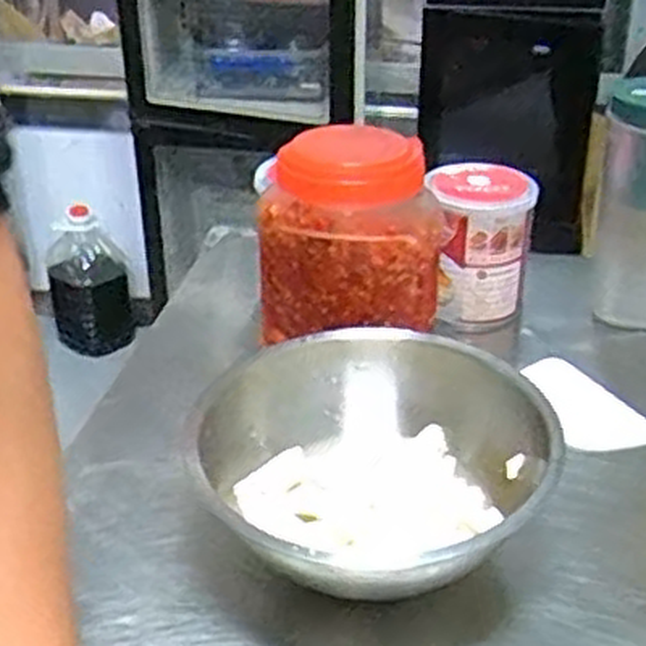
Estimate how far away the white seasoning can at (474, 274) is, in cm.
71.7
